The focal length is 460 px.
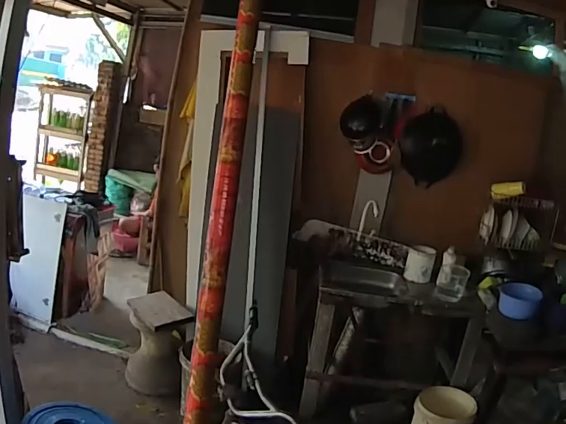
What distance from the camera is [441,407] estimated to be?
1.949 meters

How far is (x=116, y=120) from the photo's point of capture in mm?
5327

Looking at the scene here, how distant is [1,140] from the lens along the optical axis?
106.3 centimetres

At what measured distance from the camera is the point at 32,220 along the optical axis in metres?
2.831

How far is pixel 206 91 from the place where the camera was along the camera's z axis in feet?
8.133

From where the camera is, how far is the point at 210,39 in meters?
2.470

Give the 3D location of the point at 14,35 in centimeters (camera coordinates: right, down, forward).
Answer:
(-70.3, -43.7, 98.7)

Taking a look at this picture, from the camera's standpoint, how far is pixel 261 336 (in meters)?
2.424

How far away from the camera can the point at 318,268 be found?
99.82 inches

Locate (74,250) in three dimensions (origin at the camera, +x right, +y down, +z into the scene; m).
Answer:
(-1.409, 0.294, 2.915)

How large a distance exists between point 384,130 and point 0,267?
6.463ft

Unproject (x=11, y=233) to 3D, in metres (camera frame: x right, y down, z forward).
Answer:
(-0.785, 0.088, 1.183)

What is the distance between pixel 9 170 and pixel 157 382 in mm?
1521

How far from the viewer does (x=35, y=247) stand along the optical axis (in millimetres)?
2840
